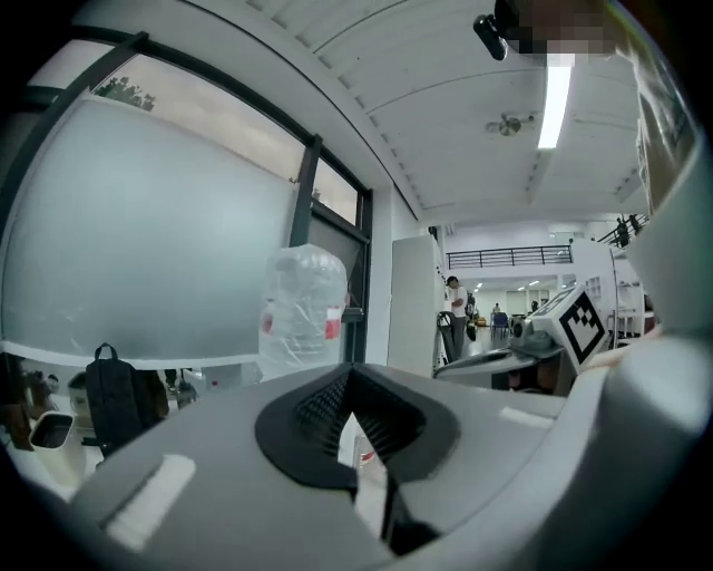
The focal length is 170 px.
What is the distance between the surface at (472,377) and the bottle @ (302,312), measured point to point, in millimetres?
~382 millimetres.
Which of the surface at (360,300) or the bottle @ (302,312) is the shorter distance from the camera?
The bottle @ (302,312).
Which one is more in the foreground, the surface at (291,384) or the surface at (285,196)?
The surface at (291,384).
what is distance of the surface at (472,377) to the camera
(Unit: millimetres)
~131 millimetres.
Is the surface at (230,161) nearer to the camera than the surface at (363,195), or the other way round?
The surface at (230,161).
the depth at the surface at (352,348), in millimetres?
~1795 millimetres.
